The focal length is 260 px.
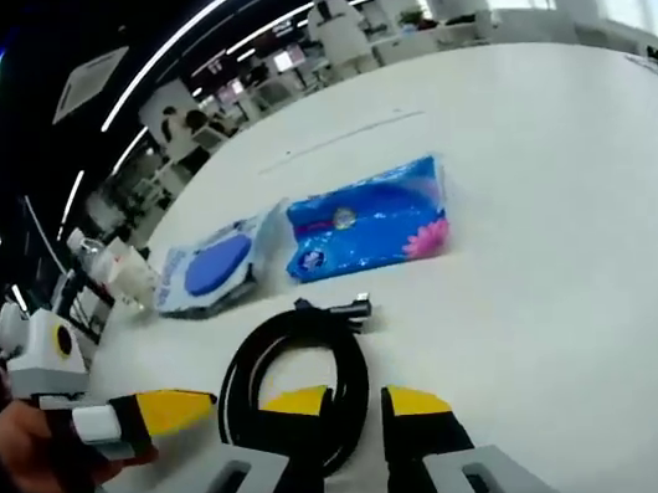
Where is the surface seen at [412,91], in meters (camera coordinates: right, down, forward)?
(0.155, -0.304, 0.426)

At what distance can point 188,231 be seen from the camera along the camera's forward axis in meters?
0.45

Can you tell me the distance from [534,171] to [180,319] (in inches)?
15.26

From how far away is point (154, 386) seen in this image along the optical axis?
0.21 meters

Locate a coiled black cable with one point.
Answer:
(293,381)

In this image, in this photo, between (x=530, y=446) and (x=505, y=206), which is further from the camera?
(x=505, y=206)

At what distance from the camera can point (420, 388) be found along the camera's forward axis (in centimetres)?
11.2

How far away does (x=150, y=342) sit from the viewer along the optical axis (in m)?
0.27

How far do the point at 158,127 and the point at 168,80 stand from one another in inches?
36.19

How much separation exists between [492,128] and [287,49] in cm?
332.0

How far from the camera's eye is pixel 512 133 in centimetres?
21.1

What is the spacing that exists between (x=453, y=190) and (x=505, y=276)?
0.09 metres

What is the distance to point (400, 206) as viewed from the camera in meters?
0.19

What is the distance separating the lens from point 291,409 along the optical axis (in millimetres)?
78

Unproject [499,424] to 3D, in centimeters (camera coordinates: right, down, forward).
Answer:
(7.6, 7.9, 7.9)

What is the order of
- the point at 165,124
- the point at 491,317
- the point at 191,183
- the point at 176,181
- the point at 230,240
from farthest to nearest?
1. the point at 176,181
2. the point at 165,124
3. the point at 191,183
4. the point at 230,240
5. the point at 491,317

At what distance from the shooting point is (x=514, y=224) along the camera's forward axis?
14.5 centimetres

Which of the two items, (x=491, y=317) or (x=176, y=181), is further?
(x=176, y=181)
